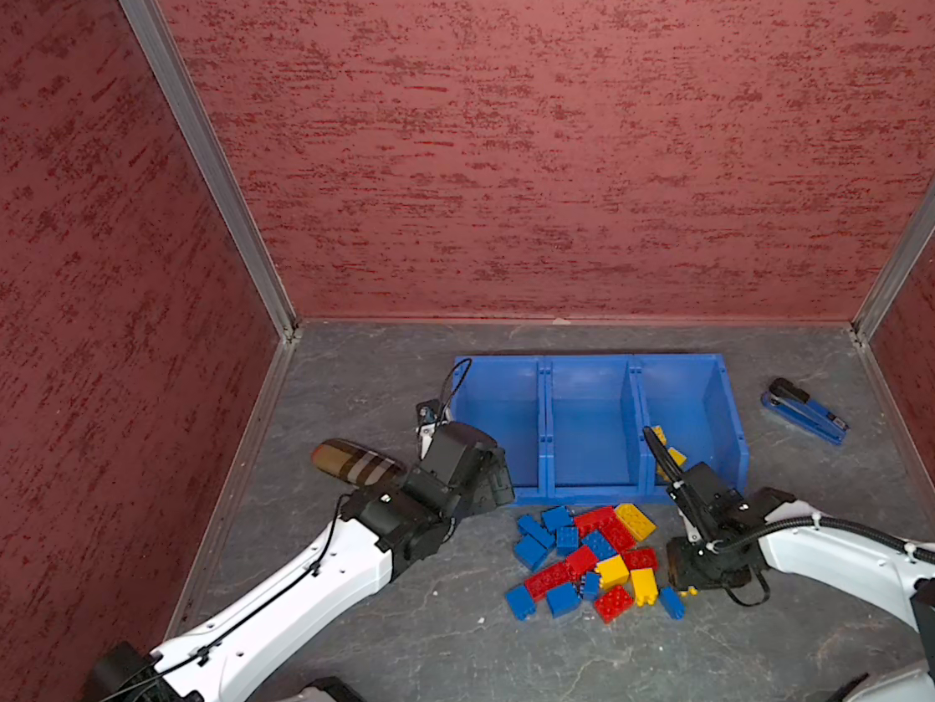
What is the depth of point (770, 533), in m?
0.61
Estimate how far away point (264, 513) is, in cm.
97.6
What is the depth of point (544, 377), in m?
1.01
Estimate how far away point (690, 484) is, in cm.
73.3
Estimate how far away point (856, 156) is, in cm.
98.4
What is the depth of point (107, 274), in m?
0.77
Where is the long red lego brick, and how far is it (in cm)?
(585, 560), 91.2 cm
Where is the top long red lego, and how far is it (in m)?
(607, 521), 0.945 m
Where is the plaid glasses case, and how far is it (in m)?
(348, 462), 0.990 m
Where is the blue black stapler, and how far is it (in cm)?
(791, 403), 107.6 cm
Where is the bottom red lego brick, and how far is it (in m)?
(610, 606), 0.862 m
